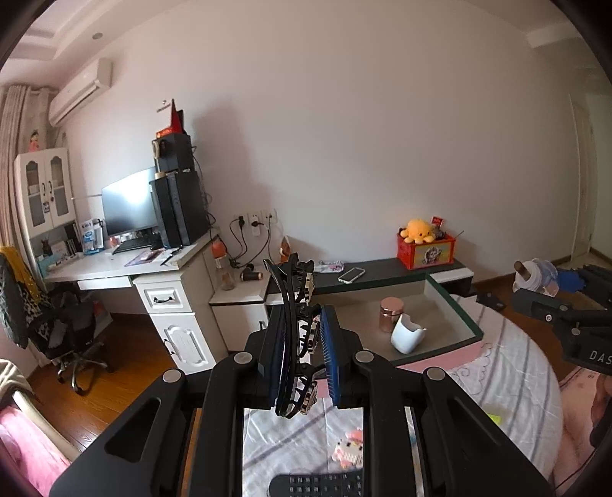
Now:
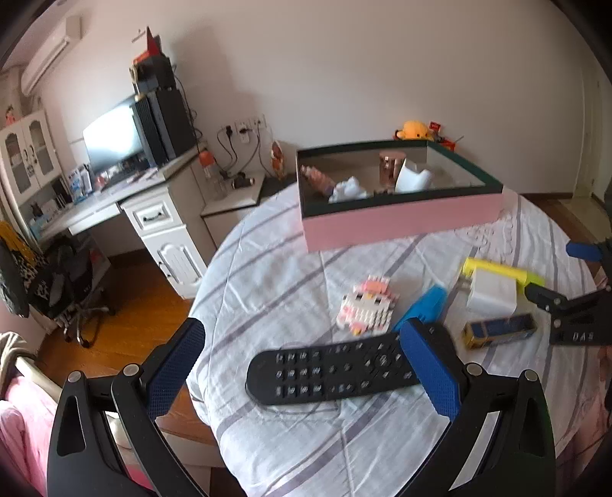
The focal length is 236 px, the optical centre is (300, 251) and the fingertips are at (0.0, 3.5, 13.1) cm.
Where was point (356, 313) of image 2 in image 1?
[345, 454]
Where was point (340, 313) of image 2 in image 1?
[334, 453]
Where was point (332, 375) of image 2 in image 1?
[326, 492]
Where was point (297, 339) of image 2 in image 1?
[303, 466]
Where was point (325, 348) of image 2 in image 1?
[322, 476]
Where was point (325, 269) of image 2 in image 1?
[326, 415]
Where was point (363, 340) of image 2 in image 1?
[347, 472]
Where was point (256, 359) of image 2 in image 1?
[275, 478]
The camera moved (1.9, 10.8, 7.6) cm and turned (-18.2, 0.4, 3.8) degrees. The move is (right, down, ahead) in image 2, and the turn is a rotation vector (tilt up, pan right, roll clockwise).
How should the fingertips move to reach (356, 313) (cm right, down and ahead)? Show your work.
Same point in image 1: (345, 454)
Lens distortion: too large to triangulate
Depth by eye ~ 17.2 cm
Right of the camera ~ 4.3 cm
Down from the camera ~ 4.7 cm
From the fingertips = (right, down, depth) - fingertips = (4.3, 4.7, 17.2) - (0.0, 3.5, 13.1) = (4.3, 1.2, 4.1) cm
Between the fingers? no
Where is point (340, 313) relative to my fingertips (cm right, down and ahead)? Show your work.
Same point in image 1: (334, 453)
Lens distortion: too large to triangulate
Depth by eye ~ 18.7 cm
Right of the camera ~ 3.4 cm
Down from the camera ~ 5.1 cm
From the fingertips = (right, down, depth) - fingertips = (3.4, 5.1, 18.7) - (0.0, 3.5, 13.1) = (3.4, 1.6, 5.6) cm
Between the fingers? no
